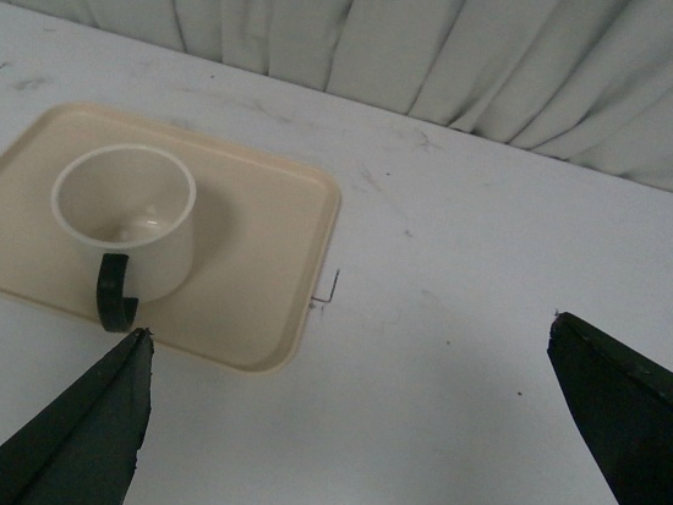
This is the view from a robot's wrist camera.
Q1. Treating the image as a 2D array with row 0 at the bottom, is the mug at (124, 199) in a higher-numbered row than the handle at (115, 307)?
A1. yes

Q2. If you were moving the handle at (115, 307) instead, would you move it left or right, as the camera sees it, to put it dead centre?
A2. right

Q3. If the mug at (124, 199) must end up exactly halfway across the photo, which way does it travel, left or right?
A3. right

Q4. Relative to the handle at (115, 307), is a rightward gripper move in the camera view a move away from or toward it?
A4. away from

